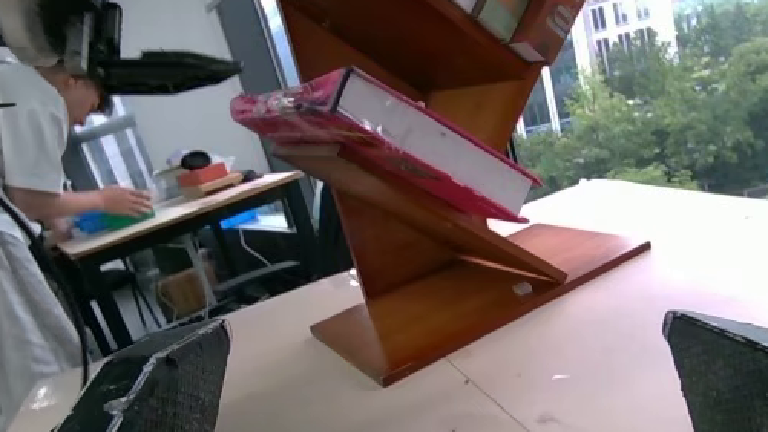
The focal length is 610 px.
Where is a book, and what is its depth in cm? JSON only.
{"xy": [342, 115], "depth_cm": 34.1}
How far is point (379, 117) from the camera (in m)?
0.348
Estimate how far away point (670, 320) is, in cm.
10.2
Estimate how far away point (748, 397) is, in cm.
7.9
